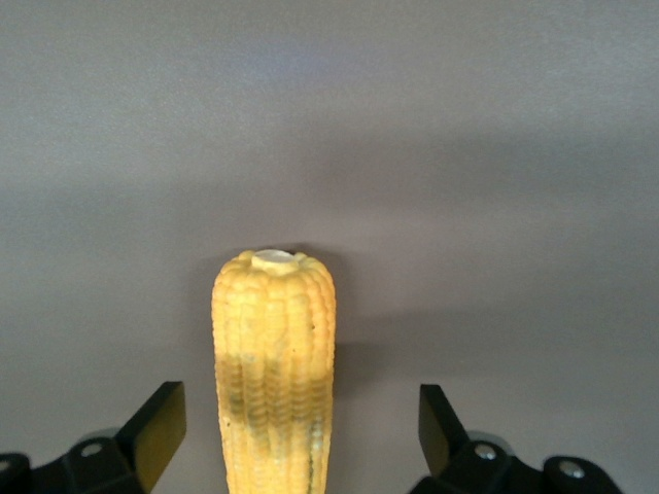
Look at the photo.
Camera-to-corn at (274, 349) range (inches)? No need to be exact. -> 6 inches or so.
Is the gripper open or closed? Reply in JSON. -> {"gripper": "open"}
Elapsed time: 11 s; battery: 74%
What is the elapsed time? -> The elapsed time is 11 s.
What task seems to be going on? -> picking up the corn
What's the range from the camera to the spot at pixel (285, 40) (inches)? No need to be exact. -> Around 6 inches.
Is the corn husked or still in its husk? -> husked, kernels exposed
is the spot at pixel (486, 314) closer than 15 inches to the camera -> yes
